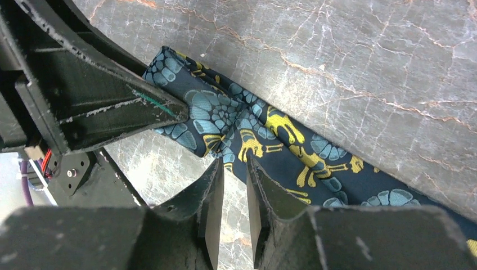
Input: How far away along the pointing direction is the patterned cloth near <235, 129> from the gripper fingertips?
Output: About 4.6cm.
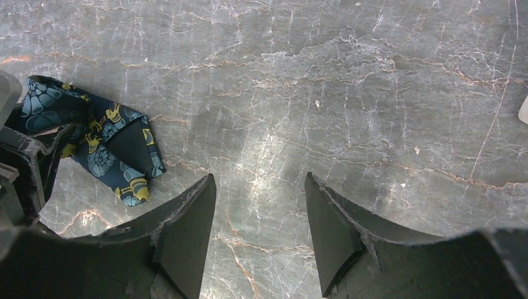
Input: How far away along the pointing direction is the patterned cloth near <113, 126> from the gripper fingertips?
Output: About 9.7cm.
